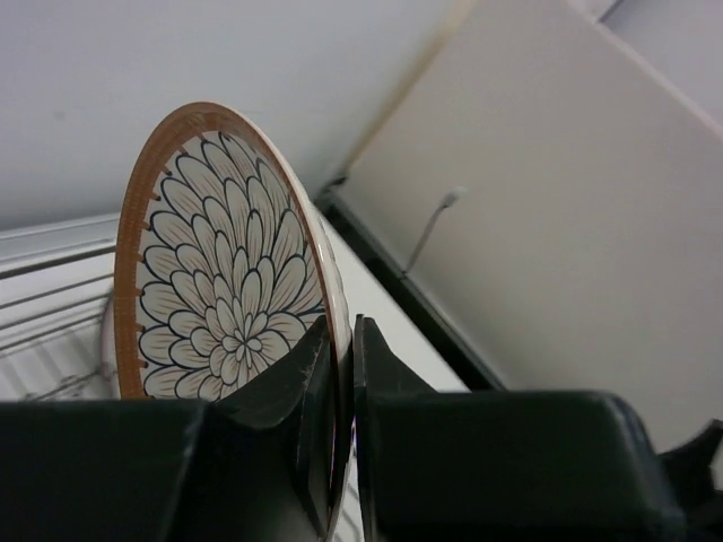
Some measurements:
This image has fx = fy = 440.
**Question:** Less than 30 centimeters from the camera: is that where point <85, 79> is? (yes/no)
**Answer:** No

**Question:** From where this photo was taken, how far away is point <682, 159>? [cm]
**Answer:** 72.1 centimeters

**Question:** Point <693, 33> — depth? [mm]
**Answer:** 1223 millimeters

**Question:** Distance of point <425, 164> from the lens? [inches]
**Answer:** 39.5 inches

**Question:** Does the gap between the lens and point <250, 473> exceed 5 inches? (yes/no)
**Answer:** No

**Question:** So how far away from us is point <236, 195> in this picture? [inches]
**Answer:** 7.4 inches

